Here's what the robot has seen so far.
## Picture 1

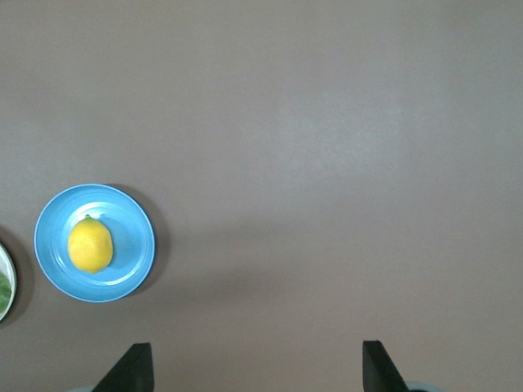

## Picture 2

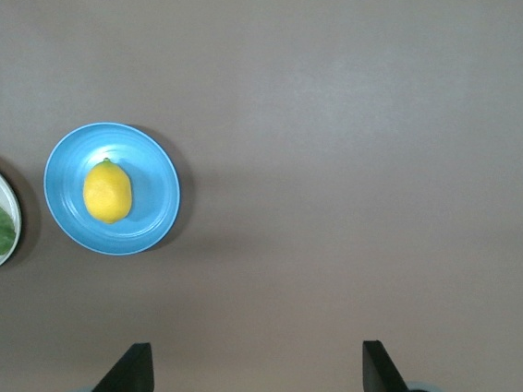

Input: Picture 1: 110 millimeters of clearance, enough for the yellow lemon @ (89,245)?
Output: yes
